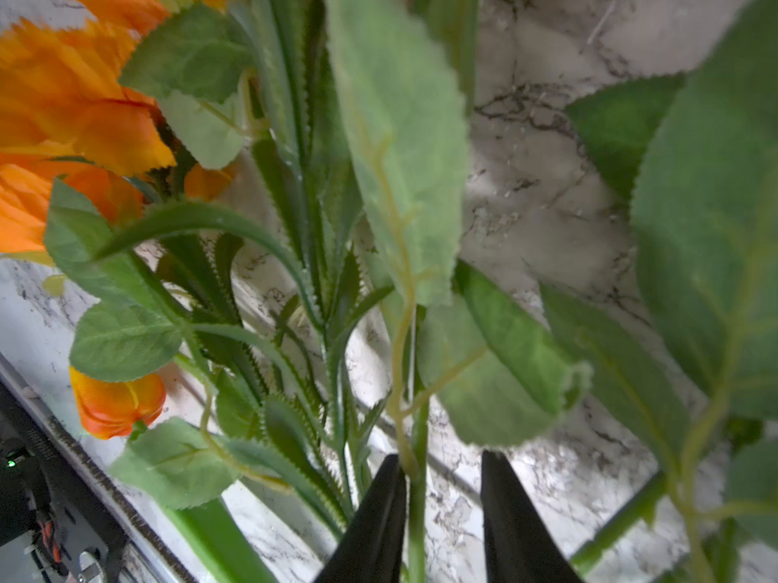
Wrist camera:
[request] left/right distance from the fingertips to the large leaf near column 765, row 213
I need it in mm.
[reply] right by 45mm
